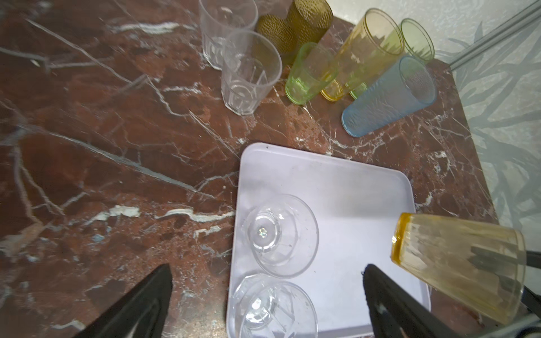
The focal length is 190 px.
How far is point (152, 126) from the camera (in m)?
0.277
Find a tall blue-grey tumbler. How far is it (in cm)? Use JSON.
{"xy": [403, 92], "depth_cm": 28.7}
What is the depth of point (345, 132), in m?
0.410
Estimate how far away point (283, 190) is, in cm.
32.1
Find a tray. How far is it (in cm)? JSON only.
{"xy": [357, 196], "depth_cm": 37.5}
